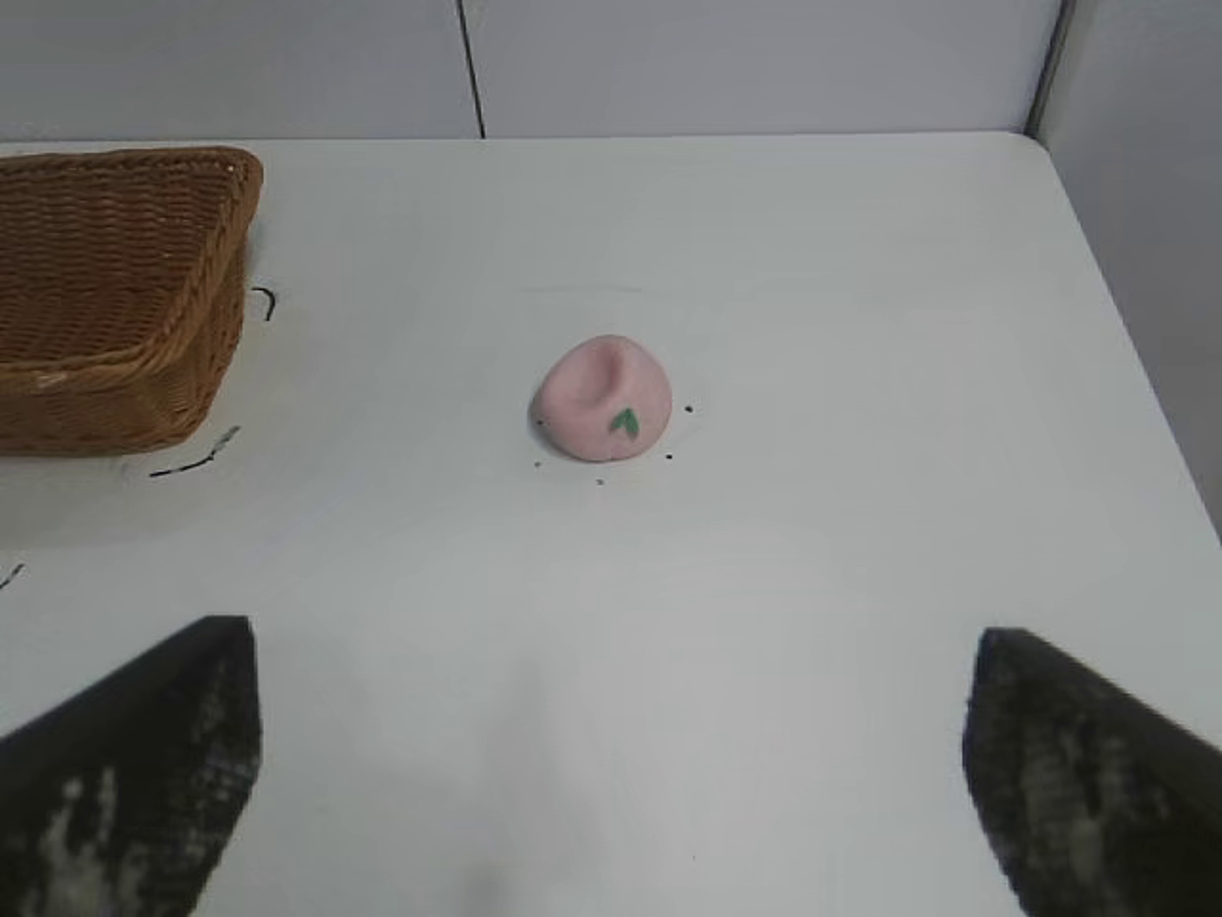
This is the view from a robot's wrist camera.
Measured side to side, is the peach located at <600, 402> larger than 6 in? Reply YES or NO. NO
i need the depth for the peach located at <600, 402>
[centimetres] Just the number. 46.7
